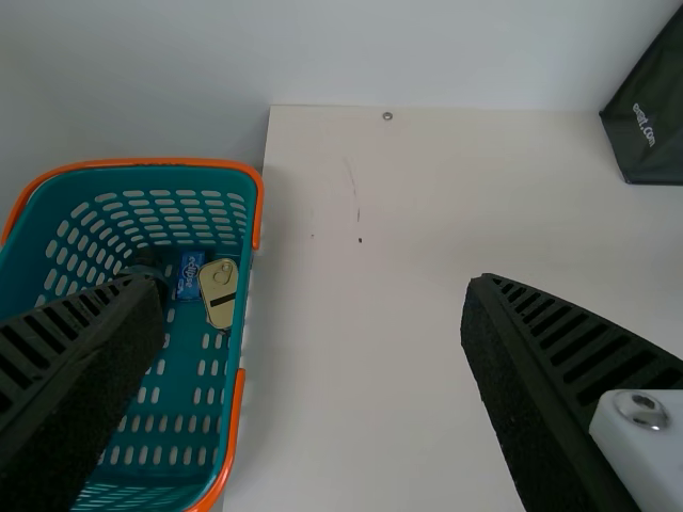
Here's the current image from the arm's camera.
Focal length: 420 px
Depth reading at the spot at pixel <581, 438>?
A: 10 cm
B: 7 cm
B
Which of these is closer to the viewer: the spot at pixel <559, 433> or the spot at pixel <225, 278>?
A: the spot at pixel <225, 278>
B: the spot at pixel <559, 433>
B
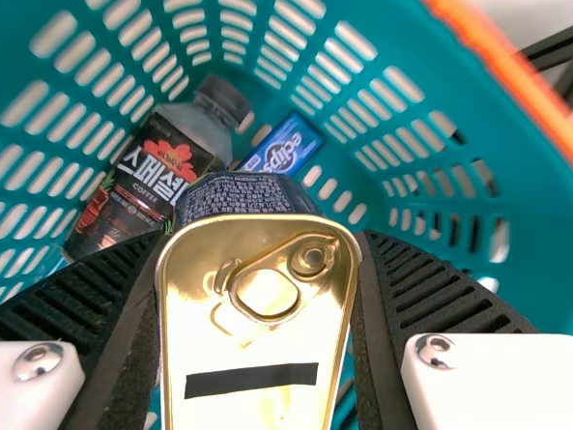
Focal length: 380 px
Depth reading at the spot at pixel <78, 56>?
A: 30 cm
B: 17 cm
B
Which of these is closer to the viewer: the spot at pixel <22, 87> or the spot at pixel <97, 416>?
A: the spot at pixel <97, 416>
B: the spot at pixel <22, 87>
A
